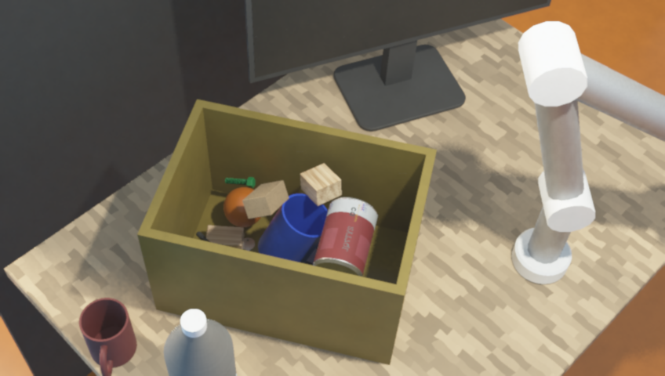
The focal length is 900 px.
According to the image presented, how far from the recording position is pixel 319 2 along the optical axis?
4.818 feet

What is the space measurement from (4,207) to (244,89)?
0.581 m

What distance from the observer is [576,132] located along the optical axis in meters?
1.213

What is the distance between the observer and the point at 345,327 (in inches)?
52.41

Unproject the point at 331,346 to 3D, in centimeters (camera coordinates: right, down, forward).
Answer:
(-0.2, 24.5, 139.2)

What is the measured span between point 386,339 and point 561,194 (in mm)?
332

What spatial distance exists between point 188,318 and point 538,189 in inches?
30.14

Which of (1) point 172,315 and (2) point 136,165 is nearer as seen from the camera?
(1) point 172,315

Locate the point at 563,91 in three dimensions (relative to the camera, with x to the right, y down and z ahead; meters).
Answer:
(0.284, -0.119, 1.111)

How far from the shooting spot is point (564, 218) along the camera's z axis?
134.5 centimetres

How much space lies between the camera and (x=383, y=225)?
1536 millimetres

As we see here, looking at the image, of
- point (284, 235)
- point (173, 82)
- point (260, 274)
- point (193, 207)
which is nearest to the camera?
point (260, 274)

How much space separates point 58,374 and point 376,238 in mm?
1004

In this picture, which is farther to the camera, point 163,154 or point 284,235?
point 163,154

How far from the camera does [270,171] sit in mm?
1491

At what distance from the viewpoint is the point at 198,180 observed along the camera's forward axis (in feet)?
4.804

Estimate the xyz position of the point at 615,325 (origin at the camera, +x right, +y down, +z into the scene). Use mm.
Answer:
(746, 362, 2377)

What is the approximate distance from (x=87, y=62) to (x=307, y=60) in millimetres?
379

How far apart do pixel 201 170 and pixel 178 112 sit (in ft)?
1.320

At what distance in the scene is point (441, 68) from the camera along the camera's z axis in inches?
69.10

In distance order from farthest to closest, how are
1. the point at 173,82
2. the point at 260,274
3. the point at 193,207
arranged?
the point at 173,82 → the point at 193,207 → the point at 260,274

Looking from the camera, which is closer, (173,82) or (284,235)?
(284,235)

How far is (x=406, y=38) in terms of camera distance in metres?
1.621
